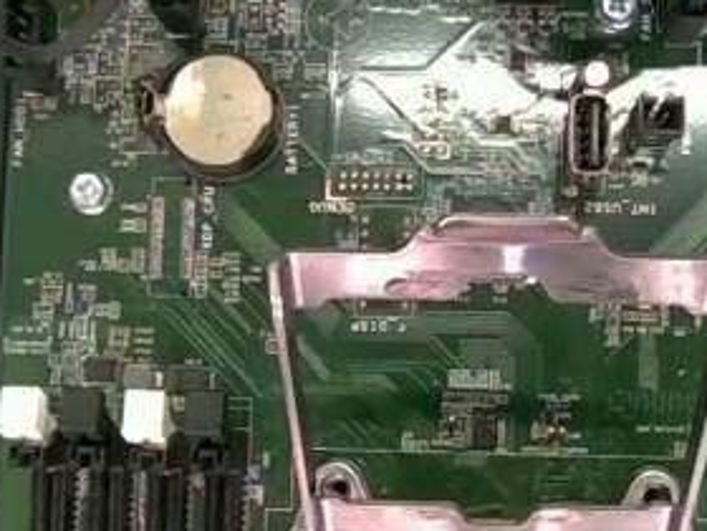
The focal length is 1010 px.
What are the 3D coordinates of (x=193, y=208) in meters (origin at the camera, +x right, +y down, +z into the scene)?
(-0.028, -0.010, 0.185)

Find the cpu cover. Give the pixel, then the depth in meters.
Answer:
(511, 266), 0.172 meters

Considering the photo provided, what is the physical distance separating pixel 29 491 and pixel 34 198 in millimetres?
53

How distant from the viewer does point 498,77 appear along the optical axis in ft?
0.60

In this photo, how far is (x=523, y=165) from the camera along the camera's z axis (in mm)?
180

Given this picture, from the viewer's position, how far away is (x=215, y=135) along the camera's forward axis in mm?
180

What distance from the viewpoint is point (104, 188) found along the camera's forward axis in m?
0.19

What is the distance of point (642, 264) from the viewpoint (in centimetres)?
16.7

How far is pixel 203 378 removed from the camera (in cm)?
18.1

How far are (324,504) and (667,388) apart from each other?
0.06 metres

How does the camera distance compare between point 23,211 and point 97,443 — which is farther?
point 23,211

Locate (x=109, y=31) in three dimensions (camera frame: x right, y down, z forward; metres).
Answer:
(-0.044, -0.043, 0.192)

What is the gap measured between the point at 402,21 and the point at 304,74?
0.067 feet

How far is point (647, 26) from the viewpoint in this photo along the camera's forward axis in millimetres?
181

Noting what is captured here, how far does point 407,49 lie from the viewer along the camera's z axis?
0.608ft
